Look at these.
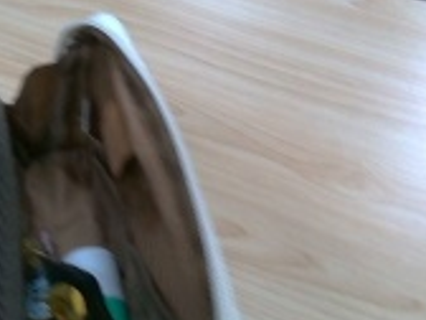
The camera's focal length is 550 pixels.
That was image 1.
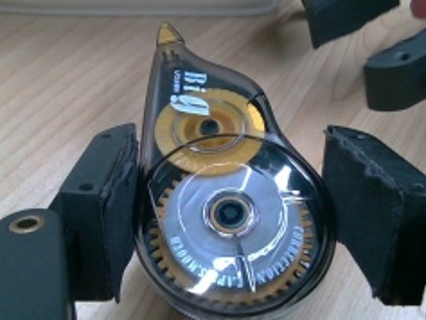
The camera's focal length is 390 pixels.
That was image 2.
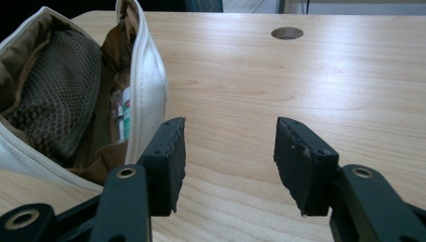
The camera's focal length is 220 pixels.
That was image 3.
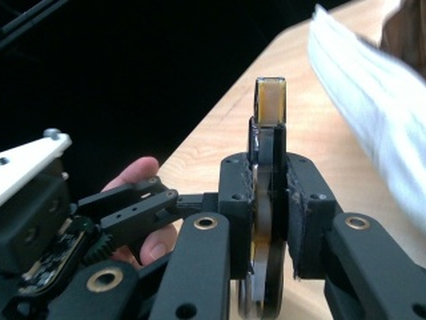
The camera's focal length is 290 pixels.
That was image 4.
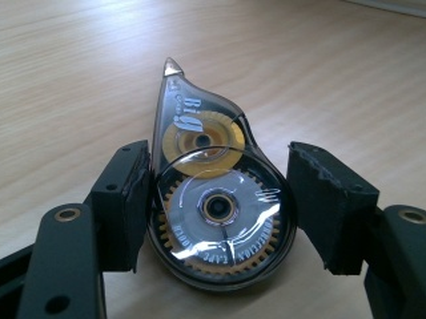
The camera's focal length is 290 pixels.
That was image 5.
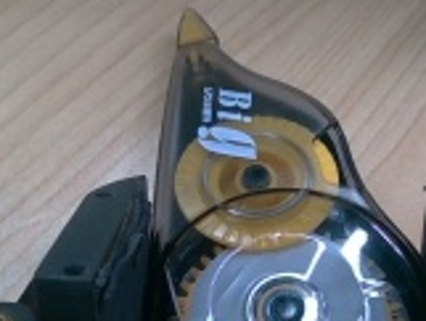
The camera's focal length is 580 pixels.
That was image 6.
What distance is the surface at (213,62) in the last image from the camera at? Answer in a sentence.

I'd say 4.6 in.

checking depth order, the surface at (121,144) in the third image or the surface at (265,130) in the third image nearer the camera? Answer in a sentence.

The surface at (121,144) in the third image sits closer.

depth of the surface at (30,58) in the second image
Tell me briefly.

6.7 in from the camera.

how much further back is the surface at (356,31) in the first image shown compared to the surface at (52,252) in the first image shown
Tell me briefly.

By about 5.6 in.

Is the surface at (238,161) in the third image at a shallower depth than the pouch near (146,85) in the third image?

Nope.

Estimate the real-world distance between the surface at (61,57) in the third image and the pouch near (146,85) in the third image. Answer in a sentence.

It's about 5.4 in.

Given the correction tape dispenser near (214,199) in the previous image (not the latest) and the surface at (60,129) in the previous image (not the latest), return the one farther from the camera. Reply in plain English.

Farther: the surface at (60,129) in the previous image (not the latest)

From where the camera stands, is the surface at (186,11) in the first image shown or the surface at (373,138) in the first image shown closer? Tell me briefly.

Closer: the surface at (373,138) in the first image shown

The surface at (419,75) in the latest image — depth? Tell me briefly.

5.8 in or so.

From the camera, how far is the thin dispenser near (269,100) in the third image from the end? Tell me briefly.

Looks like 3.8 in.

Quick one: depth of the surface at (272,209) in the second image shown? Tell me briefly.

3.5 in from the camera.

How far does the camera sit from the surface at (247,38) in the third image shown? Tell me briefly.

14.0 in, roughly.

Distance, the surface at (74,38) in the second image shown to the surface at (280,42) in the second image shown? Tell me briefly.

Best guess: 4.1 in.

